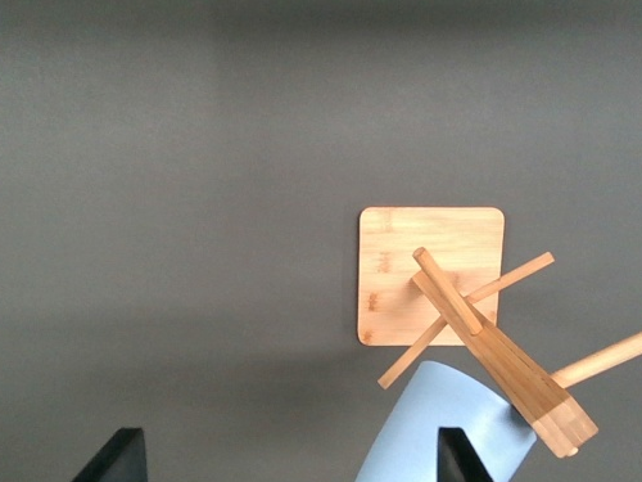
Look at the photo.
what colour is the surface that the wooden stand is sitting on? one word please grey
The spot at column 190, row 5 — depth? I need it in cm. Leave out the unit. 53.1
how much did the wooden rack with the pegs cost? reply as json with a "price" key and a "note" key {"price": null, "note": "can't tell the price from the photo"}
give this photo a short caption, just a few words wooden mug stand and blue cup
